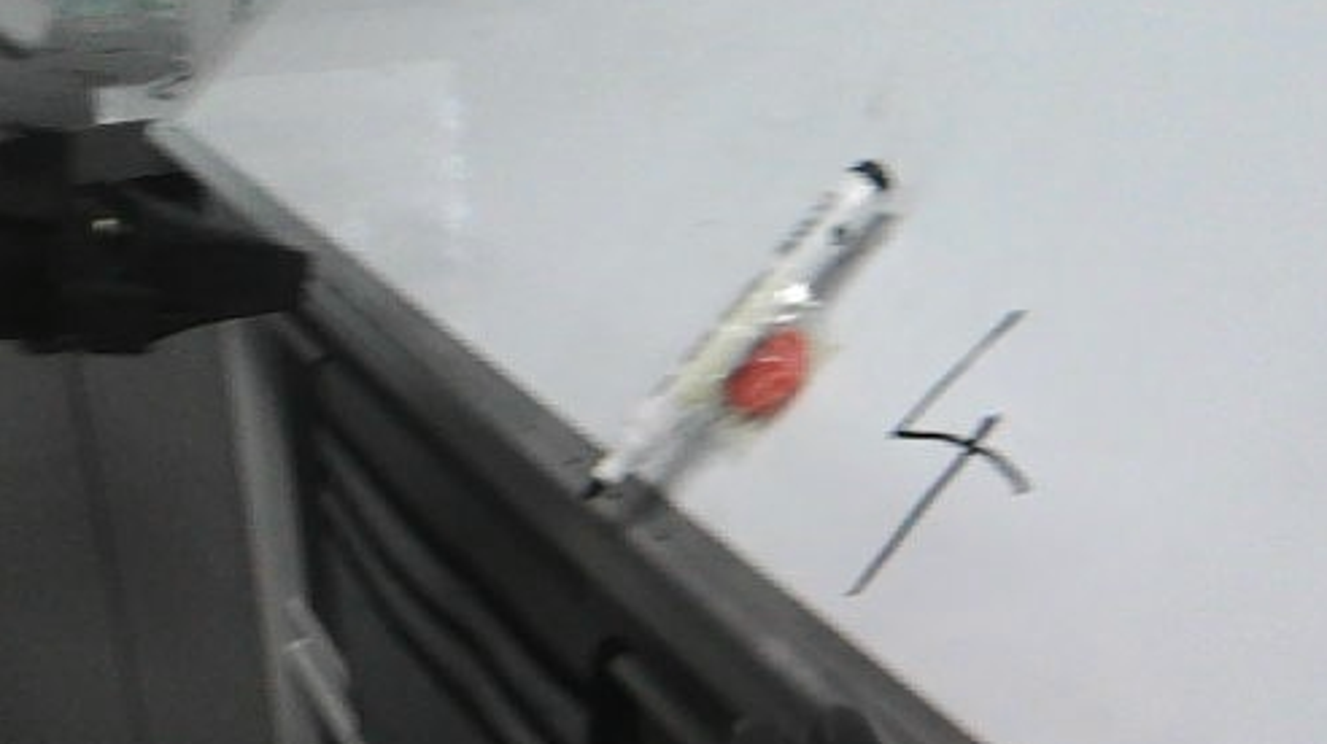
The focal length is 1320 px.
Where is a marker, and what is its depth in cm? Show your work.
Pixel: (716, 381)
Edge pixels: (721, 320), (797, 385)
Span in pixels = sqrt((797 - 721)^2 + (385 - 320)^2) = 100 px
Physical span ≈ 2.9 cm
Distance = focal length * physical span / span in pixels = 1320 * 2.9 / 100 = 38.3 cm
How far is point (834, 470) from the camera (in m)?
0.368
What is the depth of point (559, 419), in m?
0.458
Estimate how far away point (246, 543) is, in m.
1.119
